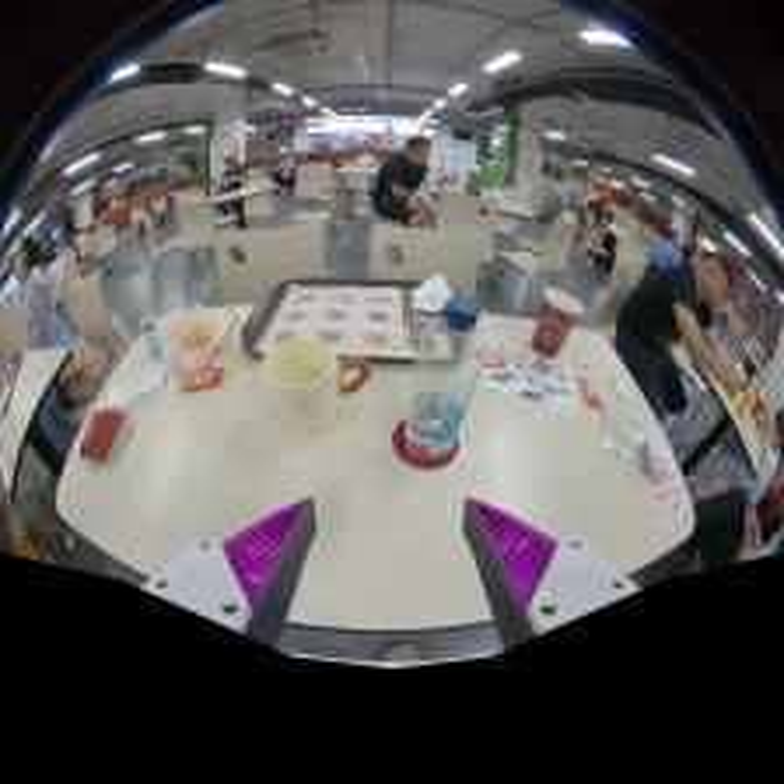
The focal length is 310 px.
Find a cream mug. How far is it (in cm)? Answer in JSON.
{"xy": [302, 376], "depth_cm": 41.0}
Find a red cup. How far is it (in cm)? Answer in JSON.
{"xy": [558, 313], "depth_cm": 49.5}
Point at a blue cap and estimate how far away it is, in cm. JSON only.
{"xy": [460, 313], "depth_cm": 22.5}
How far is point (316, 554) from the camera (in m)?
0.289
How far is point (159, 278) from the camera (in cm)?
254.8
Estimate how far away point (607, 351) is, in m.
0.628
